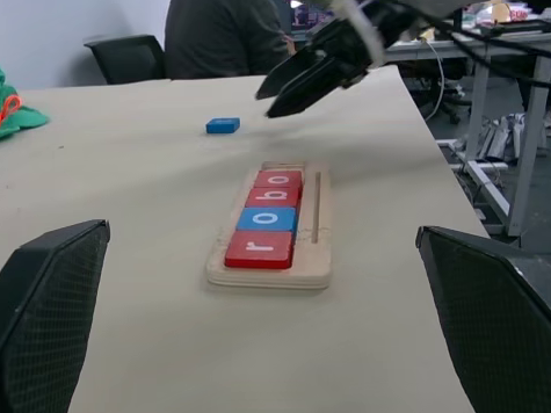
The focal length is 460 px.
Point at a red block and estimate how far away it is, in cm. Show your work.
Pixel: (252, 248)
Edges: (228, 248), (293, 251)
Size in the image = sqrt((293 - 228)^2 + (251 - 248)^2) = 65 px
Real size ≈ 3.2 cm
Distance = focal length * real size / size in the image = 460 * 3.2 / 65 = 22.6 cm
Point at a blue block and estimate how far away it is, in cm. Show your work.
Pixel: (255, 218)
Edges: (239, 218), (295, 220)
Size in the image = sqrt((295 - 239)^2 + (220 - 218)^2) = 56 px
Real size ≈ 3.2 cm
Distance = focal length * real size / size in the image = 460 * 3.2 / 56 = 26.3 cm
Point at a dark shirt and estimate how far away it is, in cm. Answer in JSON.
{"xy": [224, 33], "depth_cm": 105.8}
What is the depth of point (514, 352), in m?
0.067
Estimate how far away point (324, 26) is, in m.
0.378
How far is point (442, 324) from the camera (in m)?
0.092
